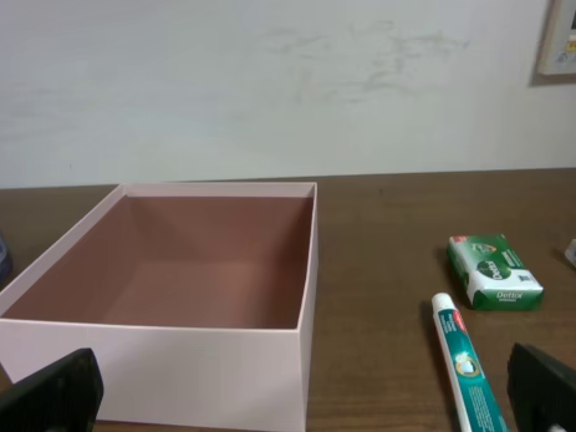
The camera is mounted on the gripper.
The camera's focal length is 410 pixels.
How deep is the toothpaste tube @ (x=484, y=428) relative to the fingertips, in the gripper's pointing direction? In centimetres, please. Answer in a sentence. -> Along the tool axis, the toothpaste tube @ (x=484, y=428) sits beyond the tool tip by 9.7 centimetres.
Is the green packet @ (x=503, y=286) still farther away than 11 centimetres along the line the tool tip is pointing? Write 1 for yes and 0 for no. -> 1
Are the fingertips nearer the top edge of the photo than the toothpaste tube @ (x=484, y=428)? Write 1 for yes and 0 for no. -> 1.
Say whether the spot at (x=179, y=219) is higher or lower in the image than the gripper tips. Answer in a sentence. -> In the image, the spot at (x=179, y=219) appears higher than the gripper tips.
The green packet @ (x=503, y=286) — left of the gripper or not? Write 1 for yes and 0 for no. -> 0
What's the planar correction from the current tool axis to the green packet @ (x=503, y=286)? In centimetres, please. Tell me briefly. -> Move 17.5 centimetres right and 11.9 centimetres down.
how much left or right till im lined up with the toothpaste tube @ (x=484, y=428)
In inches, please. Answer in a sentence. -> In the left-right direction, the toothpaste tube @ (x=484, y=428) is displaced from the claw by 4.5 inches right.
